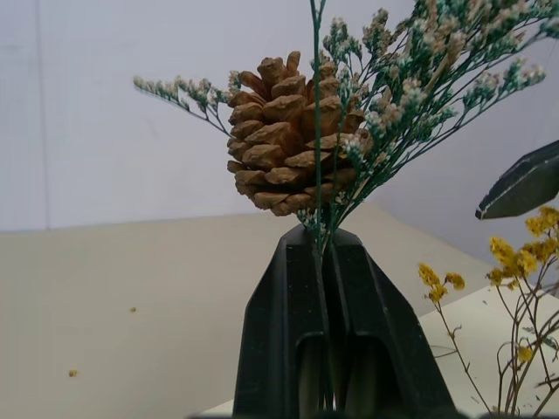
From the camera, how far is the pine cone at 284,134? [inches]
3.6in
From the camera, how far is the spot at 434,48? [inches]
3.3in
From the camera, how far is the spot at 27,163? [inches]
18.2in
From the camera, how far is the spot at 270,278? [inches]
3.0in
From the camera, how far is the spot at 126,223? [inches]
22.9in
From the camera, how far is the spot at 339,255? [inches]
3.0in
